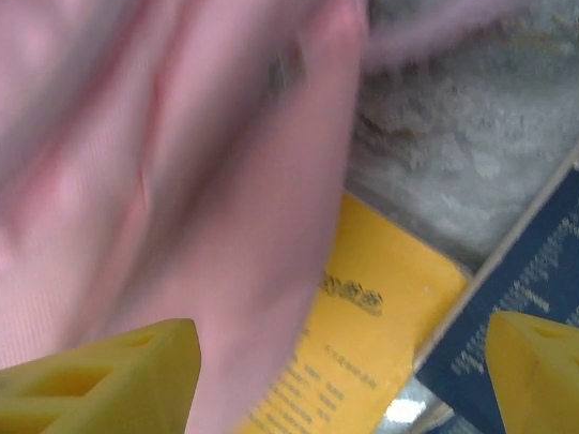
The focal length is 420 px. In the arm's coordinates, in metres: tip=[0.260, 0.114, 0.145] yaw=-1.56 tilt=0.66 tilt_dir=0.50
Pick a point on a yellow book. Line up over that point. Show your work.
Yellow book: pixel (368, 338)
Spot straight below the gripper: (422, 278)
Gap right in the image ≈ -0.028 m
Gap up in the image ≈ -0.030 m
Image right, in the arm's axes = (cos(yaw), sin(yaw)) = (cos(-1.56), sin(-1.56)) = (0.011, -1.000)
Image up, in the arm's axes = (-sin(yaw), cos(yaw)) = (1.000, 0.011)
Move = gap right · image right + gap up · image up = -0.028 · (0.011, -1.000) + (-0.030) · (1.000, 0.011) = (-0.030, 0.028) m
New position = tip + move = (0.260, 0.114) + (-0.030, 0.028) = (0.230, 0.142) m
Distance to move = √((-0.030)² + 0.028²) = 0.041 m
Lined up before the move (within 0.02 m)? 0.041 ≥ 0.02, so no
